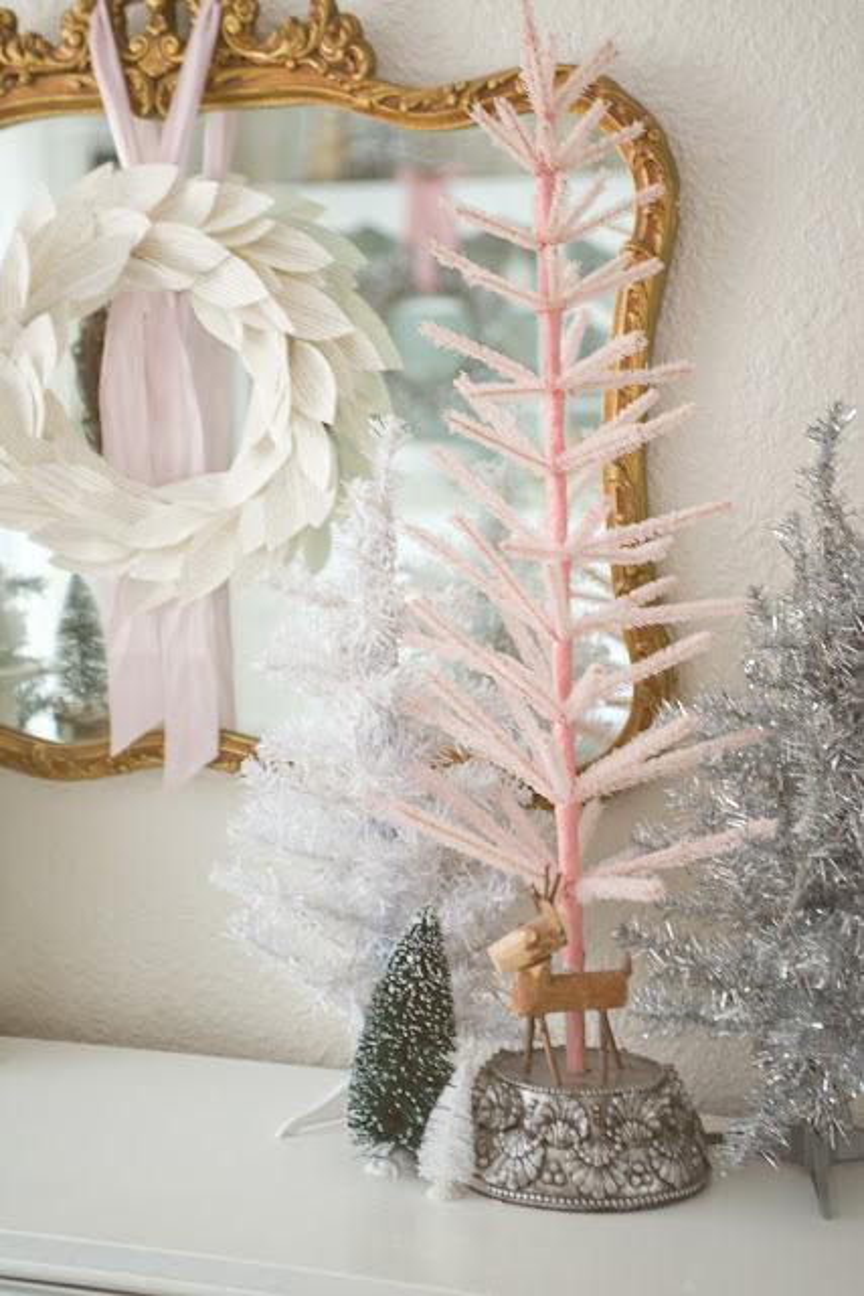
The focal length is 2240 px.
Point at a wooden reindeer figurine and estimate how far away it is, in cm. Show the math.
Pixel: (557, 985)
Edge pixels: (531, 889), (606, 1082)
Size in the image = √((606 - 531)² + (1082 - 889)²) = 207 px
Actual size ≈ 12.6 cm
Depth = focal length × actual size / size in the image = 2240 × 12.6 / 207 = 136.3 cm
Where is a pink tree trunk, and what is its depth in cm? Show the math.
Pixel: (561, 644)
Edge pixels: (543, 177), (573, 1070)
Size in the image = √((573 - 543)² + (1070 - 177)²) = 894 px
Actual size ≈ 56.4 cm
Depth = focal length × actual size / size in the image = 2240 × 56.4 / 894 = 141.3 cm
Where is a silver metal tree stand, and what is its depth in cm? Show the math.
Pixel: (585, 1135)
Edge pixels: (476, 1124), (707, 1149)
Size in the image = √((707 - 476)² + (1149 - 1124)²) = 232 px
Actual size ≈ 14.2 cm
Depth = focal length × actual size / size in the image = 2240 × 14.2 / 232 = 137.1 cm
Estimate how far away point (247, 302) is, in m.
1.65
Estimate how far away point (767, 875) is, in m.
1.37
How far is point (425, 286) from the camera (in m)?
1.63
